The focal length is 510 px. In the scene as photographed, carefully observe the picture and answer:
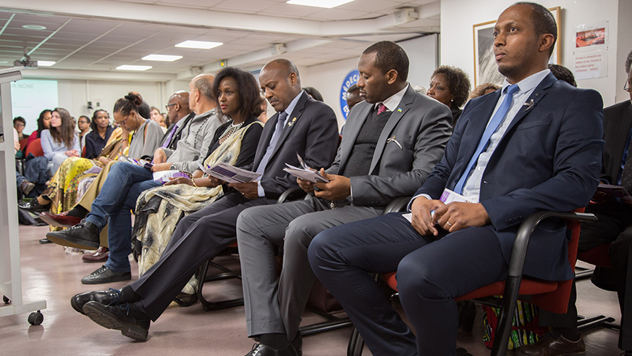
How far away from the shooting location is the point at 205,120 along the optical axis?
3848mm

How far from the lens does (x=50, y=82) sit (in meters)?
16.1

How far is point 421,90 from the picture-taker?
13.7 feet

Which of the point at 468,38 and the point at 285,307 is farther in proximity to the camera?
the point at 468,38

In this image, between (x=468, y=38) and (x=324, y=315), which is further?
(x=468, y=38)

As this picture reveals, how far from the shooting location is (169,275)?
235cm

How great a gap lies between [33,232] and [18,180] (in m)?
1.84

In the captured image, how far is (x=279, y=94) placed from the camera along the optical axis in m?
2.88

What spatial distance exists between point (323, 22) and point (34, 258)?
7420 mm

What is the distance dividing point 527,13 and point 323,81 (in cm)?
1250

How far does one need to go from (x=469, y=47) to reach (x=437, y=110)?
198 inches

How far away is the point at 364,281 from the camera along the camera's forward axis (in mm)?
1745

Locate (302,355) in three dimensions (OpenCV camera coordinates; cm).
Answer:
(-6, 75, 216)

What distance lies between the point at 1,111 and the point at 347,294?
209cm

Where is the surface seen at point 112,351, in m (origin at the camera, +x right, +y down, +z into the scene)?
(-0.92, 0.78, 2.30)

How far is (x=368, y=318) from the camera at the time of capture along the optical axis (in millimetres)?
1729

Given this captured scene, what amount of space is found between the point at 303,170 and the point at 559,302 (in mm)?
1026

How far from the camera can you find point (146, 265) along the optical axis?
3025mm

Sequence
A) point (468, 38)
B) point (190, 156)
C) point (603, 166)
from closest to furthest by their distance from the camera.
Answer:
point (603, 166) → point (190, 156) → point (468, 38)

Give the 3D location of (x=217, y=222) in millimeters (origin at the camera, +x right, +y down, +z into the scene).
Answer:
(-478, 214, 2473)

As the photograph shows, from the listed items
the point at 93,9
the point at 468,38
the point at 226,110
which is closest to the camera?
the point at 226,110

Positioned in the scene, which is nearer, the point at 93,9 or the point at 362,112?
the point at 362,112

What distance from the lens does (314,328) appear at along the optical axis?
238 cm
